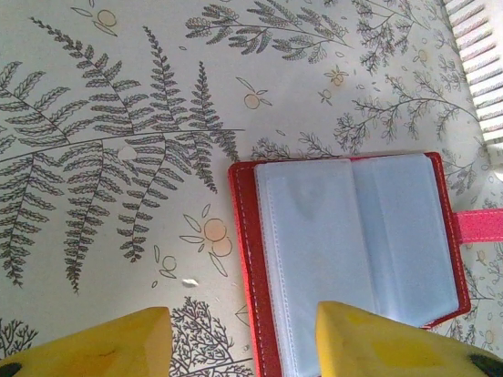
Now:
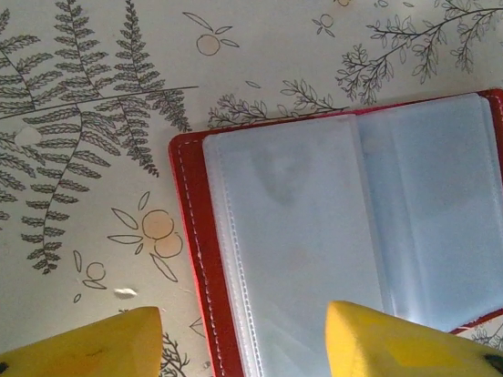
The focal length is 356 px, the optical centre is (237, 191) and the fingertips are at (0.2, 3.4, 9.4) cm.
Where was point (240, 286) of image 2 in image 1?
[279, 279]
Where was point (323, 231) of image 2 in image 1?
[334, 242]
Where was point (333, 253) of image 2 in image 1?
[340, 259]
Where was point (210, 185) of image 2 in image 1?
[259, 200]
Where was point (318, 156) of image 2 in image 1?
[329, 186]
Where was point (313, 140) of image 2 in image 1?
[326, 174]
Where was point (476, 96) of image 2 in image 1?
[423, 155]
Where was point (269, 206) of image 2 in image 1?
[299, 220]
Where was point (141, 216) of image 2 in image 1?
[204, 222]
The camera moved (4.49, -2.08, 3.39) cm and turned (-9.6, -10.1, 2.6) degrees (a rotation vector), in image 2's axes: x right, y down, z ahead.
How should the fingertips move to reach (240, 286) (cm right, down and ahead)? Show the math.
Match in image 1: (279, 279)
Lens distortion: small
Without the rotation = (279, 279) rotated by (9.6, 10.1, -2.6) degrees = (345, 216)
Shift in x = 345 − 240 = 105 px
Pixels from centre = 345 − 237 = 108 px
Depth = (focal length × move right − pixels from centre × move ahead) / shift = (356 × 4.49 − 108 × 3.39) / 105 = (1598.44 − 366.12) / 105 = 1232.32 / 105 = 11.7 cm
Right of the camera = (x − centre x) × depth / focal length = (240 − 237) × 11.7 / 356 = 0.1 cm
Down from the camera = (y − centre y) × depth / focal length = (286 − 191) × 11.7 / 356 = 3.1 cm
From the fingertips = (right, down, depth) − fingertips = (0.1, 3.1, 11.7) − (0.2, 3.4, 9.4) = (-0.1, -0.3, 2.3) cm
Between the fingers? no
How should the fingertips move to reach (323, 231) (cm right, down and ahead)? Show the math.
Match in image 1: (334, 242)
Lens distortion: small
Without the rotation = (334, 242) rotated by (9.6, 10.1, -2.6) degrees = (405, 177)
Shift in x = 405 − 323 = 82 px
Pixels from centre = 405 − 237 = 168 px
Depth = (focal length × move right − pixels from centre × move ahead) / shift = (356 × 4.49 − 168 × 3.39) / 82 = (1598.44 − 569.52) / 82 = 1028.92 / 82 = 12.5 cm
Right of the camera = (x − centre x) × depth / focal length = (323 − 237) × 12.5 / 356 = 3.0 cm
Down from the camera = (y − centre y) × depth / focal length = (231 − 191) × 12.5 / 356 = 1.4 cm
From the fingertips = (right, down, depth) − fingertips = (3.0, 1.4, 12.5) − (0.2, 3.4, 9.4) = (2.8, -2.0, 3.1) cm
Between the fingers? no
